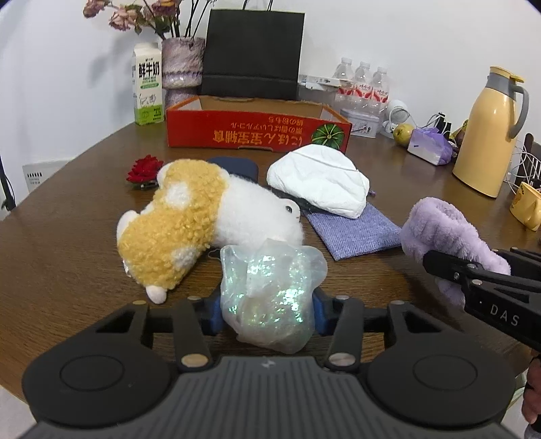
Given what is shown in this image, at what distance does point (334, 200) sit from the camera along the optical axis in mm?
260

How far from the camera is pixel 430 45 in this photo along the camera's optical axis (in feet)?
1.86

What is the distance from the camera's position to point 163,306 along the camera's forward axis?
0.16 metres

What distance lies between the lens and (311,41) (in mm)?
603

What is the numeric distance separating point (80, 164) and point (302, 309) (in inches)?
18.09

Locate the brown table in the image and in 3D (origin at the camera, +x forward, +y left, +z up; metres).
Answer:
[68, 257], at (0.179, 0.188, -0.030)

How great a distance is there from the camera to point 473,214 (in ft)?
1.09

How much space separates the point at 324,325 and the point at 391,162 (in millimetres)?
481

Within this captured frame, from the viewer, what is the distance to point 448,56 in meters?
0.58

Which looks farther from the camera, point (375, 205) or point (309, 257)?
point (375, 205)

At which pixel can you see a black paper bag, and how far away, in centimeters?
[252,54], 54.1 centimeters

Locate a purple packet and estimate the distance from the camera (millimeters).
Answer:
(429, 149), 528 millimeters

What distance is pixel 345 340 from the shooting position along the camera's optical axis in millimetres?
69

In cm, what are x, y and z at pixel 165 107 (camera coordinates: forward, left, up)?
(62.1, 29.6, 33.6)

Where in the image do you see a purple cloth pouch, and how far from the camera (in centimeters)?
[352, 230], 24.6 centimeters

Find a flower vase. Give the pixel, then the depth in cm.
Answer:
[183, 64], 53.1 cm

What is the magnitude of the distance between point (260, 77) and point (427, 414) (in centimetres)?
69.1

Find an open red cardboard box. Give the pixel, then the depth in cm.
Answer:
(257, 132), 40.7 cm

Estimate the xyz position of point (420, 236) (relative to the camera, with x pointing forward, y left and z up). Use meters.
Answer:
(0.171, -0.118, -0.009)

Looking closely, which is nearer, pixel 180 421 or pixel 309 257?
pixel 180 421

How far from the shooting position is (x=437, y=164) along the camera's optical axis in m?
0.53

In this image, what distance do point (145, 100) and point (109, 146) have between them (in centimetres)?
19.9

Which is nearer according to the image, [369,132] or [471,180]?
[471,180]
